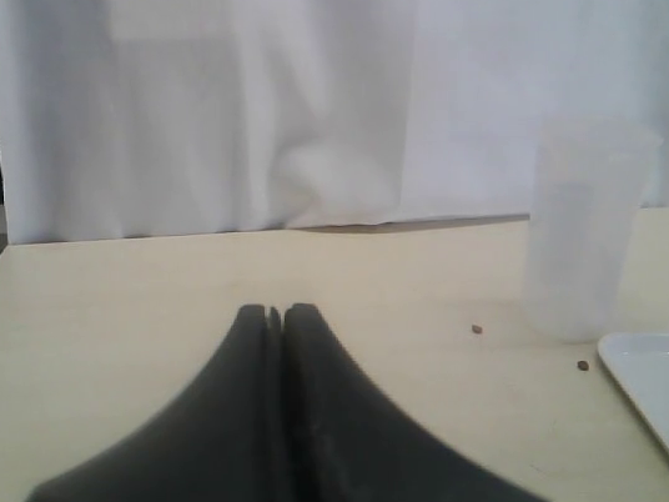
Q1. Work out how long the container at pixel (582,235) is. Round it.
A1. 7 inches, roughly.

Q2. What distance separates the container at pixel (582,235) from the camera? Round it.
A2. 18 inches.

